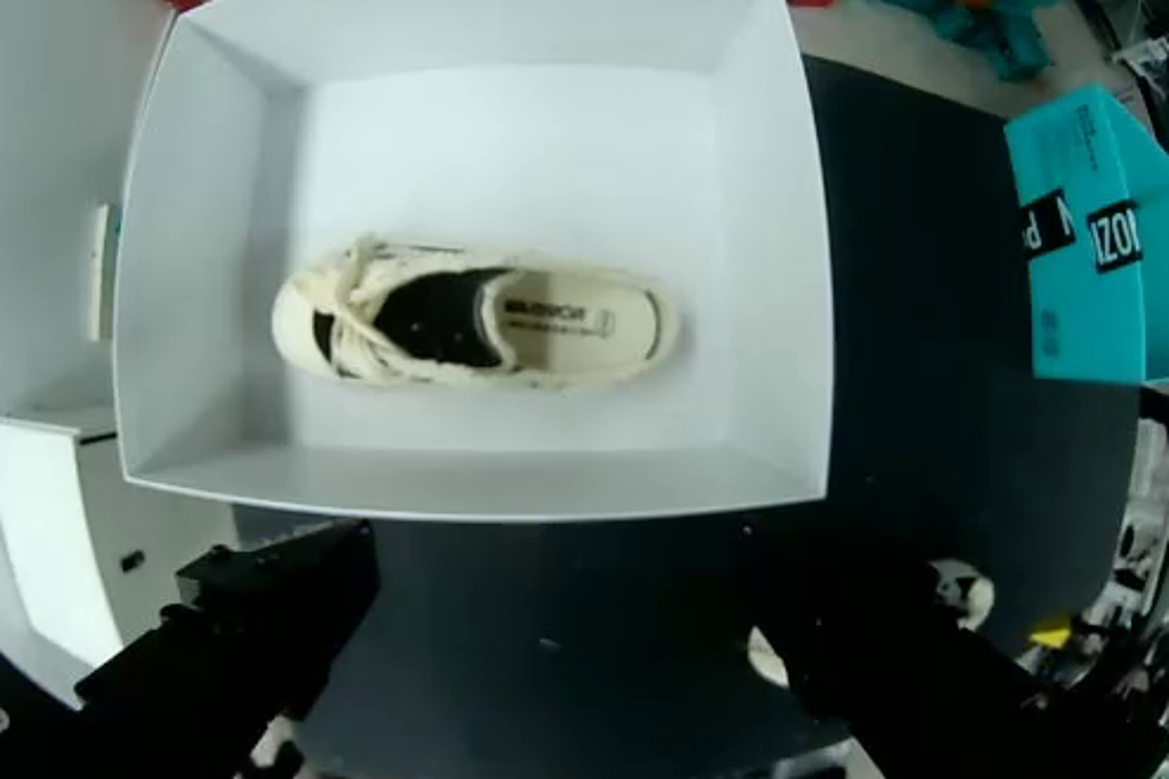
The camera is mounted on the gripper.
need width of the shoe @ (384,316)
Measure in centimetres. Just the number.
7.3
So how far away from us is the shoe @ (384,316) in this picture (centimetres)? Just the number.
28.0
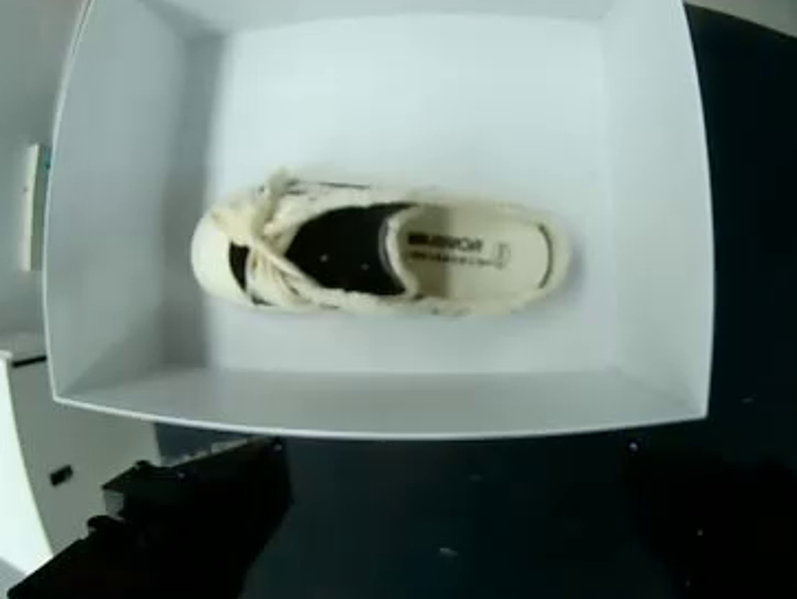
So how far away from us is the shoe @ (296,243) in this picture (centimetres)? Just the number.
28.0
